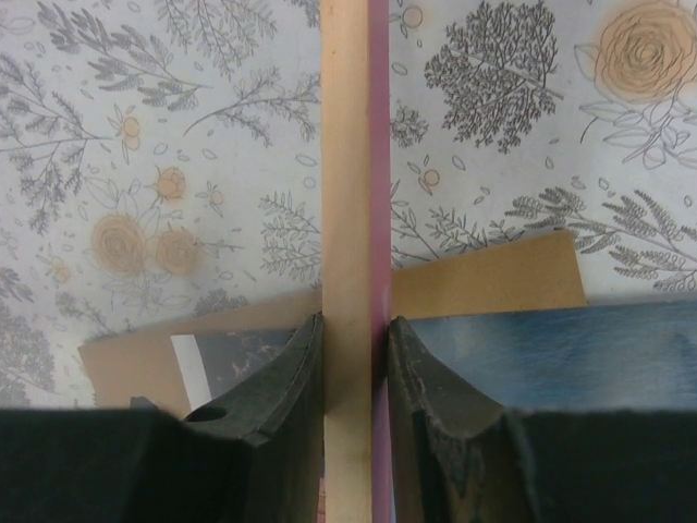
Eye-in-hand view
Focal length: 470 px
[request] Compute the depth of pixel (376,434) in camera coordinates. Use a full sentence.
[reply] In this image, the depth of pixel (376,434) is roughly 138 millimetres.
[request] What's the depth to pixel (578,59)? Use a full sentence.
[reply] The picture puts pixel (578,59) at a depth of 196 millimetres.
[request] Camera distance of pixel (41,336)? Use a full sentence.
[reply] The z-distance from the camera to pixel (41,336) is 323 millimetres.
